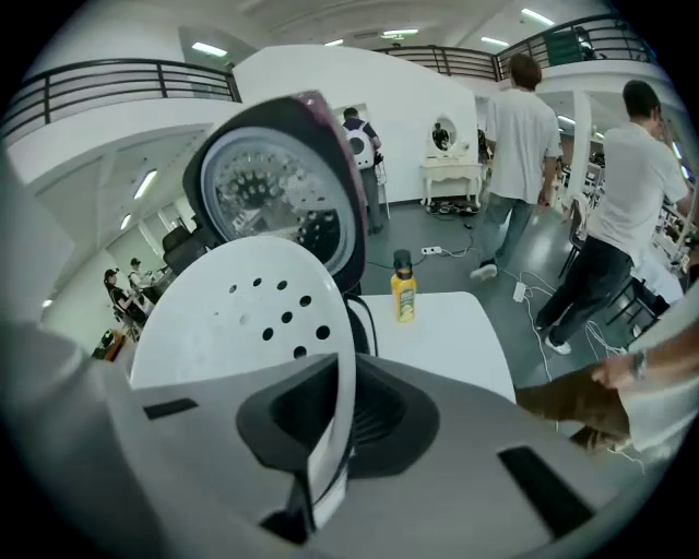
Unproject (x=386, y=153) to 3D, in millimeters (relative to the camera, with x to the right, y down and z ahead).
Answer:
(649, -2065, 2413)

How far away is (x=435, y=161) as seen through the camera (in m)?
2.304

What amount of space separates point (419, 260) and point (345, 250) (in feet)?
5.576

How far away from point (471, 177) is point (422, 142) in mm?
1022

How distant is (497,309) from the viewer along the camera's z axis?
103.7 cm

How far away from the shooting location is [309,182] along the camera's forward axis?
0.156m

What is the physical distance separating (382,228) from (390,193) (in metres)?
0.987

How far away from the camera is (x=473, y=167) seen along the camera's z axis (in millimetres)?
2046

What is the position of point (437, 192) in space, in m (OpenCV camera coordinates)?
(1.710, -1.562, 2.747)

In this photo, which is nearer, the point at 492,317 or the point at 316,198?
the point at 316,198

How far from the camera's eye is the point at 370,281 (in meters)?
1.668

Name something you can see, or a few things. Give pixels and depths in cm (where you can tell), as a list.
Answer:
- yellow bottle (405, 295): 36.0 cm
- open lid (272, 195): 18.4 cm
- tray (247, 317)

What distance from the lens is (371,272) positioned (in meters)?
1.761

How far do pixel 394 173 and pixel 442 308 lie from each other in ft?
9.761

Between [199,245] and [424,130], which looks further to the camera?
[424,130]

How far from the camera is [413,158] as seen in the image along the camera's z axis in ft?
7.978

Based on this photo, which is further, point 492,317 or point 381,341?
point 492,317

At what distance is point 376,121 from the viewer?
6.821 ft
